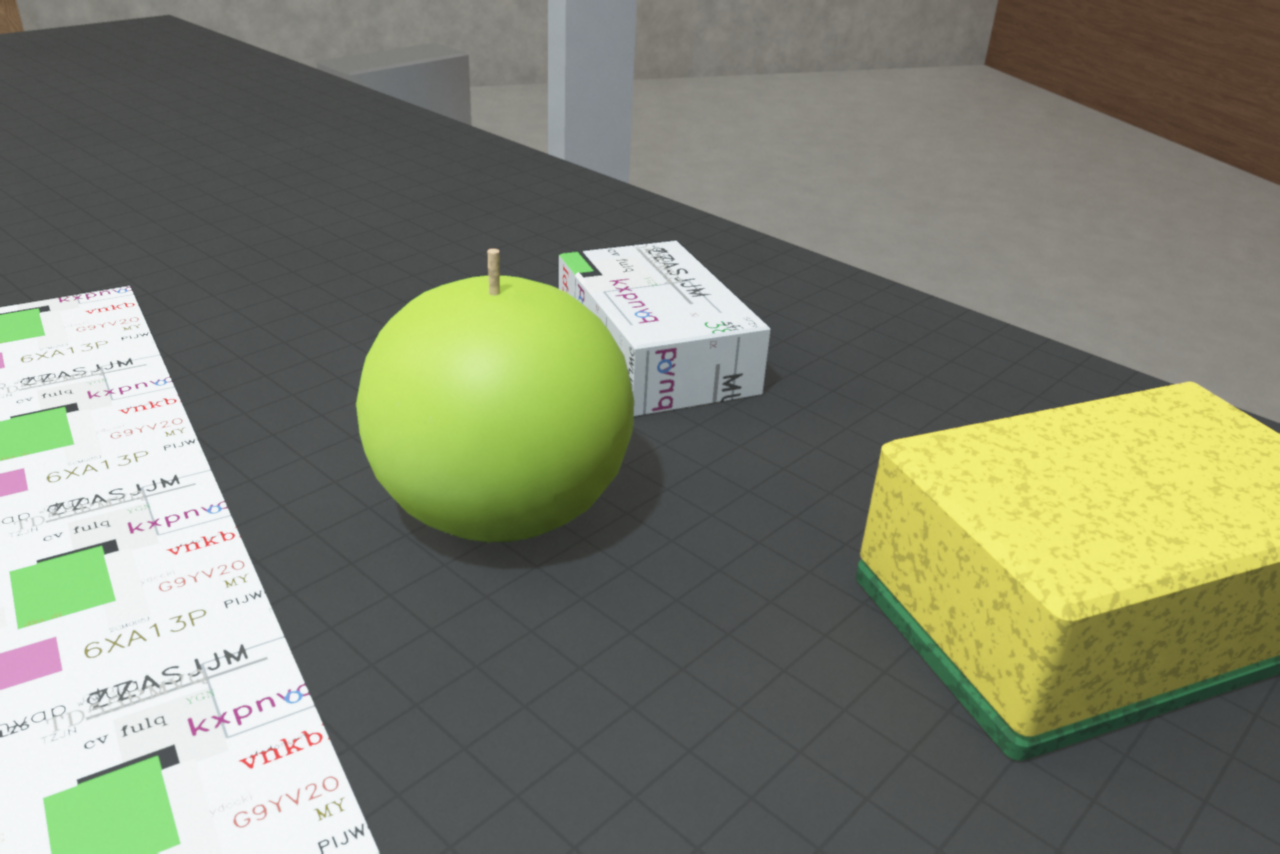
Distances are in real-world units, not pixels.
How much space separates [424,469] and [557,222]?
0.758 ft

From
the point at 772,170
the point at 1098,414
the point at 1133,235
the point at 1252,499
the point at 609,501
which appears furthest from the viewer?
the point at 772,170

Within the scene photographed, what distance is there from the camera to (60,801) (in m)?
0.187

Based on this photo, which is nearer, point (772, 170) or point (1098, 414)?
point (1098, 414)

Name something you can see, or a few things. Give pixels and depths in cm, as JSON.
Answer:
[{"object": "box", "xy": [670, 324], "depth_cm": 30.6}]

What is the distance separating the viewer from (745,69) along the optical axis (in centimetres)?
382.2

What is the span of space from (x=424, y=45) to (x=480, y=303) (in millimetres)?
1659

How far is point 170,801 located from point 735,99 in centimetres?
357.6

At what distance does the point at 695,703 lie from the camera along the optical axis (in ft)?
0.703

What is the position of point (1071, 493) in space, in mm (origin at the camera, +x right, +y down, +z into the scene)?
(89, 14, 214)

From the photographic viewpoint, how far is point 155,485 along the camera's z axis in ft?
0.879

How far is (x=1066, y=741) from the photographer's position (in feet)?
0.678

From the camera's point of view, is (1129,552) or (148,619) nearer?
(1129,552)

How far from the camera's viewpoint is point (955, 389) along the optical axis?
1.084 ft

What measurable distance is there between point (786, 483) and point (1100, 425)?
80mm

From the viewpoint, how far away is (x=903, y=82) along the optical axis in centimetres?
384.9

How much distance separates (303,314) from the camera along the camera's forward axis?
1.159 ft

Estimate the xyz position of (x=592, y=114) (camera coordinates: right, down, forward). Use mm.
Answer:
(-72, -476, 1592)
